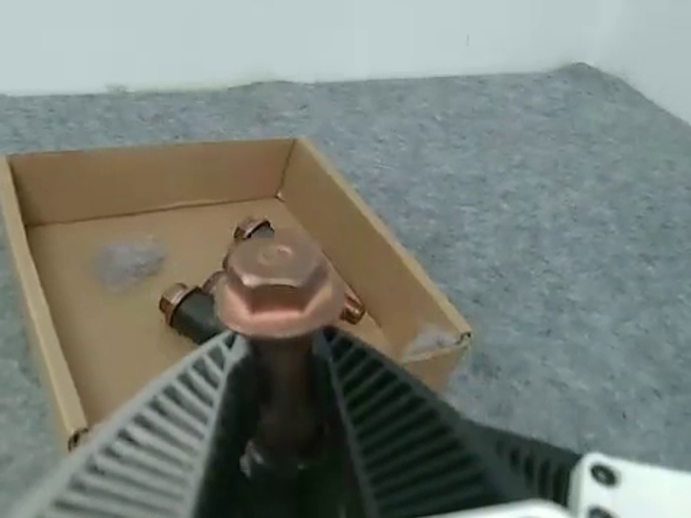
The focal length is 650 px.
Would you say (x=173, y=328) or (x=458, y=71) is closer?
(x=173, y=328)

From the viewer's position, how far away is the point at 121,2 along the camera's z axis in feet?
1.316

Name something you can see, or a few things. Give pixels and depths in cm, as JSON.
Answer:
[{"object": "copper bolt", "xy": [275, 289], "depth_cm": 9.7}]

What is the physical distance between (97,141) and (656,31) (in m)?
0.530

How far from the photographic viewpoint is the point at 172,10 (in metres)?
0.422

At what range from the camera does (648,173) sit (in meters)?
0.473

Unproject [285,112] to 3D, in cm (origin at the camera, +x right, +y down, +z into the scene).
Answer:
(-4.0, -9.8, 43.6)

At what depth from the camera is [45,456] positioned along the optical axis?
0.214m

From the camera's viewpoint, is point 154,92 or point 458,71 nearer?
point 154,92

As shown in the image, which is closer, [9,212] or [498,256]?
[9,212]

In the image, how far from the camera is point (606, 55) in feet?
2.220

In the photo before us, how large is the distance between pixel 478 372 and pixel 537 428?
0.107ft

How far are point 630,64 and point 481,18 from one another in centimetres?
18.5

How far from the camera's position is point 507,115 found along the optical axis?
1.663 ft

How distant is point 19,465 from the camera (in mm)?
210

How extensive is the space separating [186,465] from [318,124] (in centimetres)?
36.4

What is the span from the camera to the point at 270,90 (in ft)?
1.499

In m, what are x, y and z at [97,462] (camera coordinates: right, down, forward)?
(-0.033, 0.027, 0.088)
